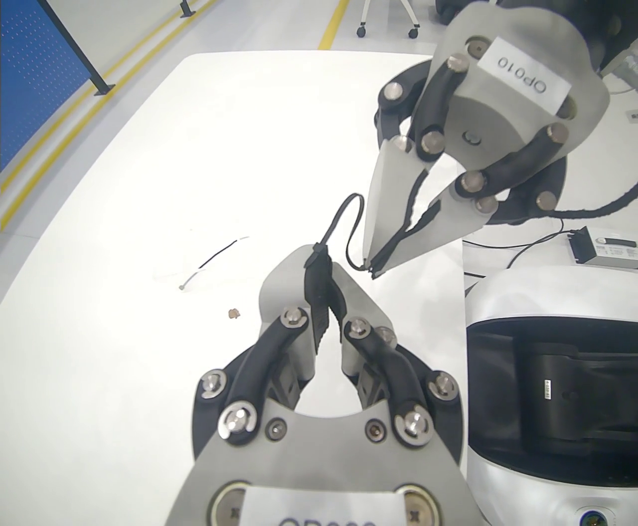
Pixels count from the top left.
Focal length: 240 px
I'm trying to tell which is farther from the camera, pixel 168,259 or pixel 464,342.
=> pixel 168,259
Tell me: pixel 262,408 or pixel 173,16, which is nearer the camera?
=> pixel 262,408
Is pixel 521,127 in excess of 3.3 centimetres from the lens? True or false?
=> true
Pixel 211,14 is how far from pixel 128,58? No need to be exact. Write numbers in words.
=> one hundred one centimetres
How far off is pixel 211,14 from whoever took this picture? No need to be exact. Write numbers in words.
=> two hundred twenty-four centimetres
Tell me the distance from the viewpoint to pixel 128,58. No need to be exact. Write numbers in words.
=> one hundred eighty-eight centimetres
